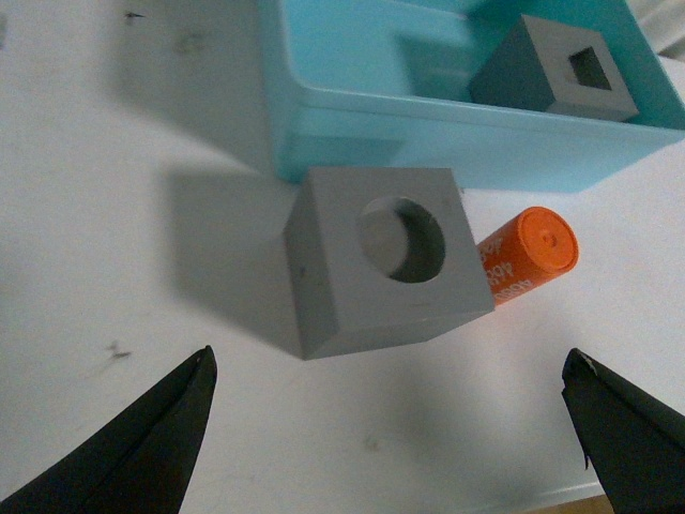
I'd like the distance from the camera to point (135, 489). [centimetres]
=> 6.9 centimetres
Please tell me the depth of the round-hole cube @ (381, 257) as seen from the camera. [centimetres]
=> 22.6 centimetres
box visible?
=> yes
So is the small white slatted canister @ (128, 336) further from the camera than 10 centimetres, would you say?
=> I don't see a small white slatted canister.
